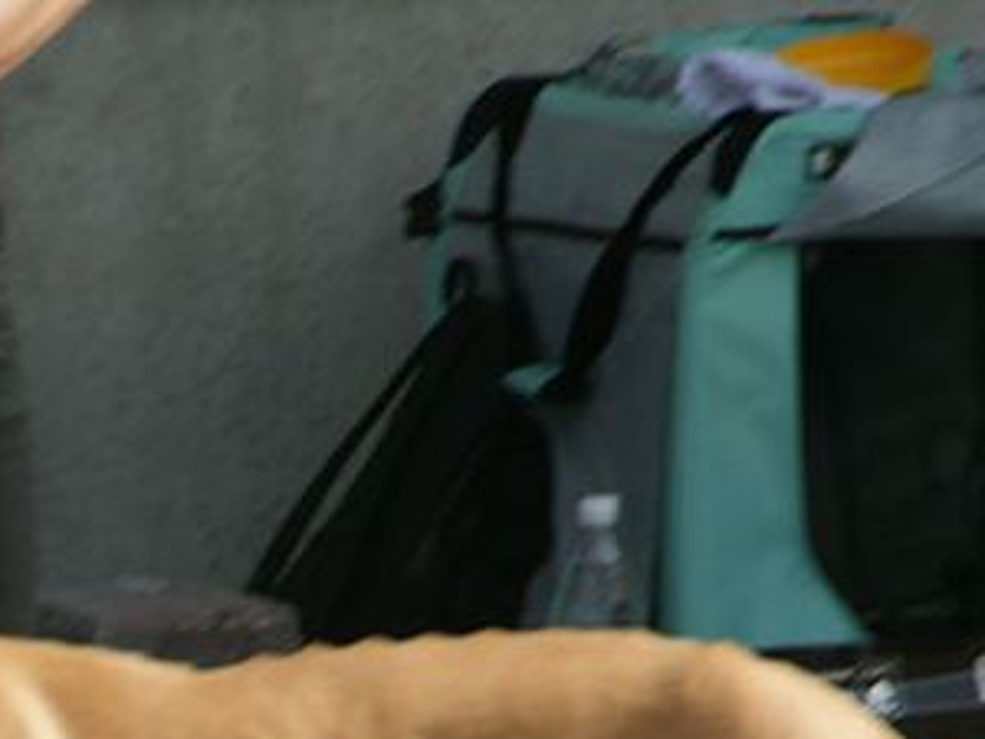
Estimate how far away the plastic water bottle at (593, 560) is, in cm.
2191.4
